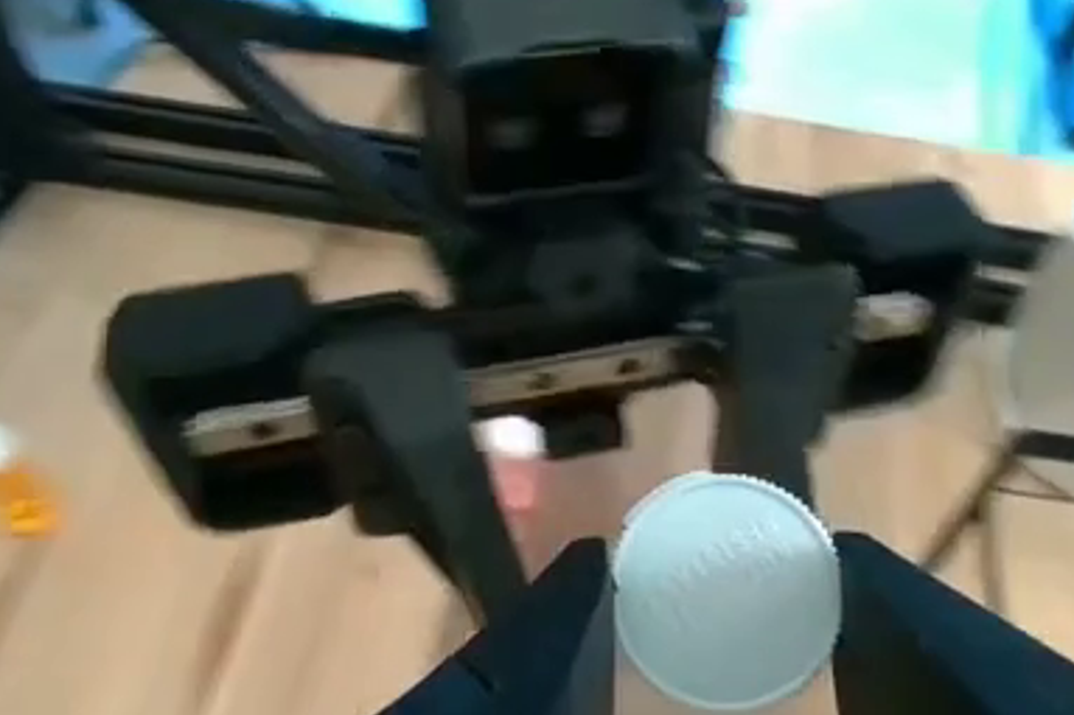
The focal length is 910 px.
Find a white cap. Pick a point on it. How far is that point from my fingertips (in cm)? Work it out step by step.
Where the fingertips would meet: pixel (729, 573), depth ≈ 10.9 cm
White cap: pixel (724, 570), depth ≈ 10.1 cm
Forward = object depth − fingertip depth = 10.1 − 10.9 = -0.8 cm
Right of the fingertips ≈ -0.1 cm
Down from the fingertips ≈ -0.2 cm
Straight-line distance = √(forward² + right² + down²) = √((-0.8)² + (-0.1)² + (-0.2)²) = 0.8 cm
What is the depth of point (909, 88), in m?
2.31
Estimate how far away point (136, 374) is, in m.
0.17
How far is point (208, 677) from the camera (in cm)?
39.9
